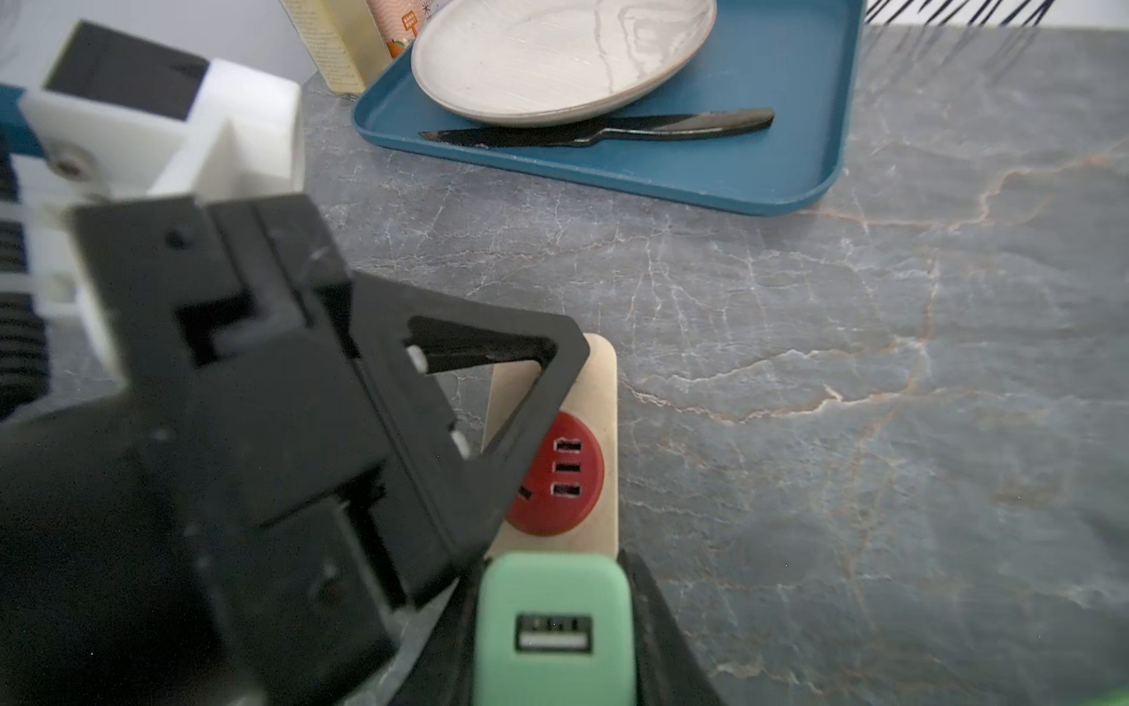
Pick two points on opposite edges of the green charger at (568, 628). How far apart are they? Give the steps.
Real size ≈ 2.7 cm
Edges: (476, 628), (633, 628)
Apparent size = 633 − 476 = 157 px
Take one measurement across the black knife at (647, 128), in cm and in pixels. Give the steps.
Real size ≈ 19.8 cm
Edges: (440, 142), (773, 120)
Apparent size = √((773 − 440)² + (142 − 120)²) = 334 px
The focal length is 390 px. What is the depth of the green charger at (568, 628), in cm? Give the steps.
Distance from the camera = focal length × real size / apparent size = 390 × 2.7 / 157 = 6.7 cm
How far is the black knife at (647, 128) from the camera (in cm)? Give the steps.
Distance from the camera = focal length × real size / apparent size = 390 × 19.8 / 334 = 23.1 cm
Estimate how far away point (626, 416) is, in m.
0.160
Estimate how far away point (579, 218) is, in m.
0.216
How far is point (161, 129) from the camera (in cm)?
8.7
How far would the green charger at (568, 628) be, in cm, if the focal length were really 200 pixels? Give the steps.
Distance from the camera = focal length × real size / apparent size = 200 × 2.7 / 157 = 3.4 cm
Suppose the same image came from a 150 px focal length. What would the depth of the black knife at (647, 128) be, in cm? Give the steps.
Distance from the camera = focal length × real size / apparent size = 150 × 19.8 / 334 = 8.9 cm
